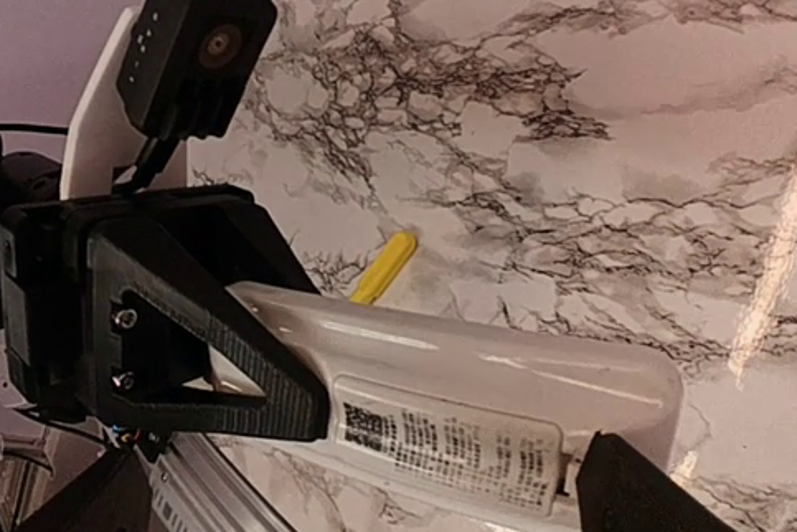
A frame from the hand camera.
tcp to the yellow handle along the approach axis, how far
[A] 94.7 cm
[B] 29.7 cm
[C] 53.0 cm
B
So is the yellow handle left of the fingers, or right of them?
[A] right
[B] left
A
